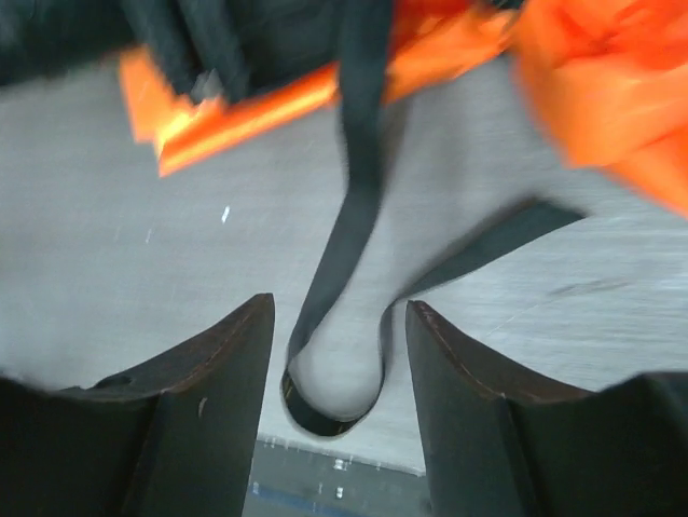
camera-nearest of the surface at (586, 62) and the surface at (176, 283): surface at (586, 62)
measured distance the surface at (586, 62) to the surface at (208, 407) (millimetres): 160
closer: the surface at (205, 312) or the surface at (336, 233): surface at (336, 233)
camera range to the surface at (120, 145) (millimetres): 318
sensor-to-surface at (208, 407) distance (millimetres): 78
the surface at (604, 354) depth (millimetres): 235
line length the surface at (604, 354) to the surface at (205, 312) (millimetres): 277
